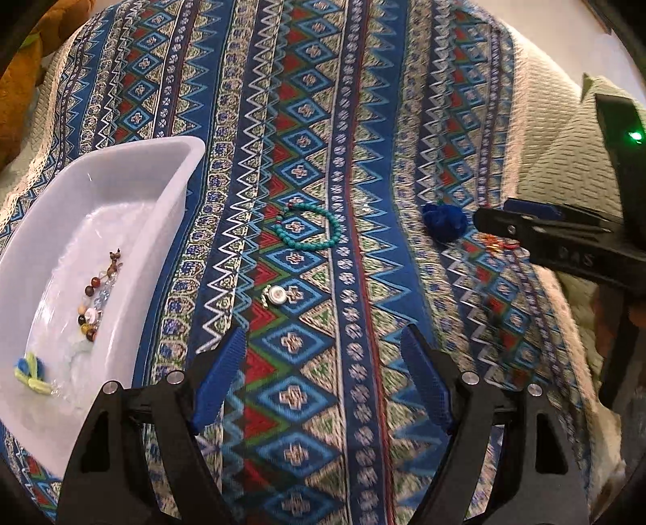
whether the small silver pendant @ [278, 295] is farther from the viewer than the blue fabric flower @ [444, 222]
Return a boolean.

False

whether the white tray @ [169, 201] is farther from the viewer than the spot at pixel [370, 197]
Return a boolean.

False

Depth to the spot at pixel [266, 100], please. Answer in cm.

Roughly 21.9cm

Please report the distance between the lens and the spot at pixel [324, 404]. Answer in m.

Roughly 0.133m

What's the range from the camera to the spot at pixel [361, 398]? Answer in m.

Roughly 0.137m

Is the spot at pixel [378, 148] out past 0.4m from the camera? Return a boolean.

False

